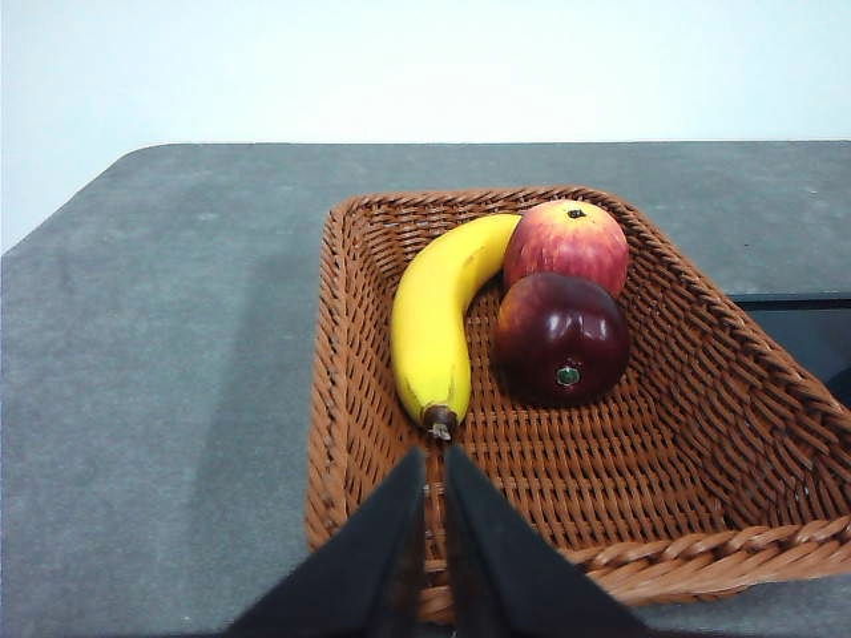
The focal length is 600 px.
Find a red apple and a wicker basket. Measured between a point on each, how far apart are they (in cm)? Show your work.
Red apple: pixel (565, 245), depth ~ 31.9 cm
Wicker basket: pixel (359, 399), depth ~ 24.7 cm
Offset across the image ~ 12.3 cm
Depth offset = 31.9 - 24.7 = 7.2 cm
Distance = sqrt(offset across the image**2 + depth offset**2) = sqrt(12.3**2 + 7.2**2) = 14.3 cm
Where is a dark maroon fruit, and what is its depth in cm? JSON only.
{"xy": [563, 336], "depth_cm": 27.2}
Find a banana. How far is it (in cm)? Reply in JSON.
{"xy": [432, 320], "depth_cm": 29.1}
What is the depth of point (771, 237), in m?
0.500
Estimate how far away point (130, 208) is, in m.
0.529
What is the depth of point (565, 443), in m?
0.279
